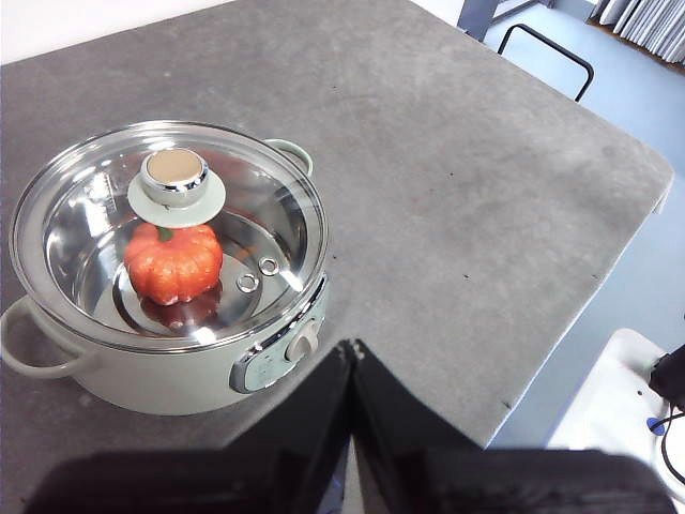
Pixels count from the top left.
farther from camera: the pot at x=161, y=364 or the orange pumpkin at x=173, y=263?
orange pumpkin
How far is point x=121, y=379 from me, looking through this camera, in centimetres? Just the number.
37.2
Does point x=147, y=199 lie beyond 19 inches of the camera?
nope
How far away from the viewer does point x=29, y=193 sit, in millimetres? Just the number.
391
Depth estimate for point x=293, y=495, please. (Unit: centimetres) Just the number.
6.5
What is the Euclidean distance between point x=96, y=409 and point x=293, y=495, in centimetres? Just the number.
44.6
